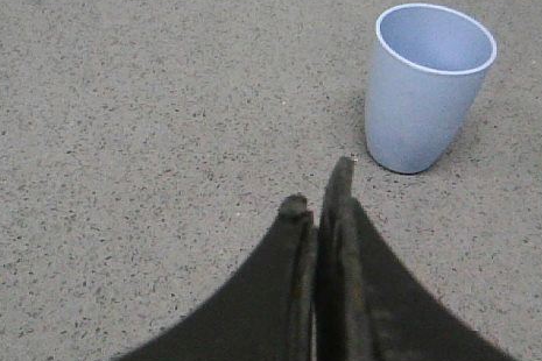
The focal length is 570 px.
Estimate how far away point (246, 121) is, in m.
0.436
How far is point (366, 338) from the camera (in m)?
0.072
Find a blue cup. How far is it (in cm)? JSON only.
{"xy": [426, 87], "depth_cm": 34.6}
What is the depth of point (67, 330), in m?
0.301
